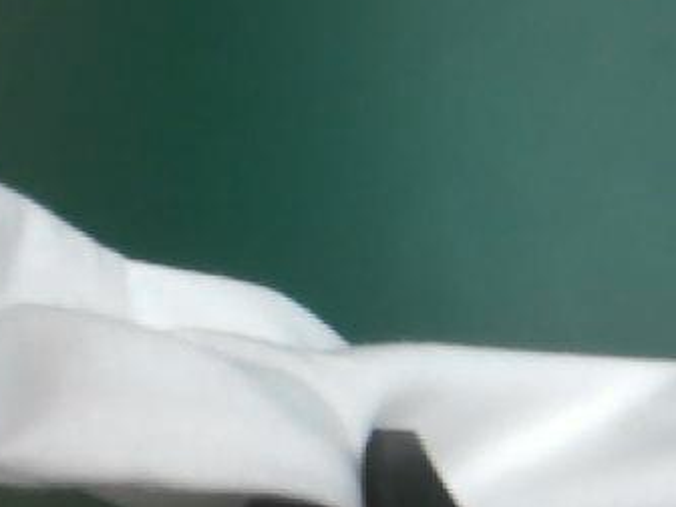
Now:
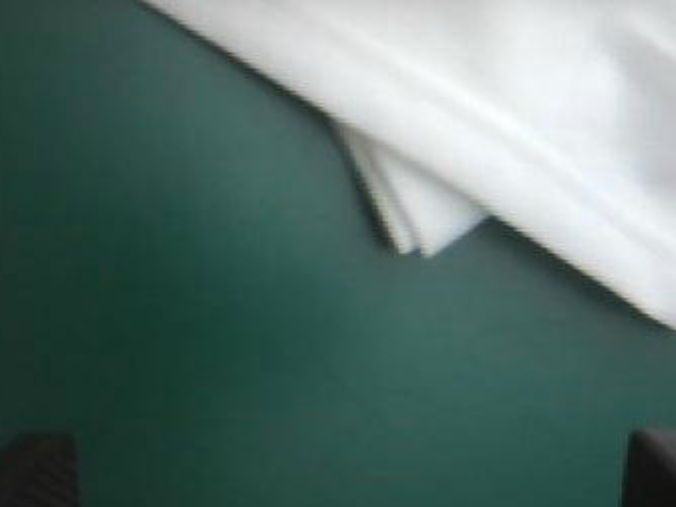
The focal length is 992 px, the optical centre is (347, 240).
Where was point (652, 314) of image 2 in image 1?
out of view
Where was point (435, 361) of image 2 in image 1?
out of view
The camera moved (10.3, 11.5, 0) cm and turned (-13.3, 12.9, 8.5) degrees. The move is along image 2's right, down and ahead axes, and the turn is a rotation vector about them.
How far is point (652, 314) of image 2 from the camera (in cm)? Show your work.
Same point in image 1: out of view, so can't triangulate
Depth ≈ 26.5 cm
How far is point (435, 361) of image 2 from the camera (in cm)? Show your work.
Same point in image 1: out of view, so can't triangulate
Depth ≈ 25.8 cm
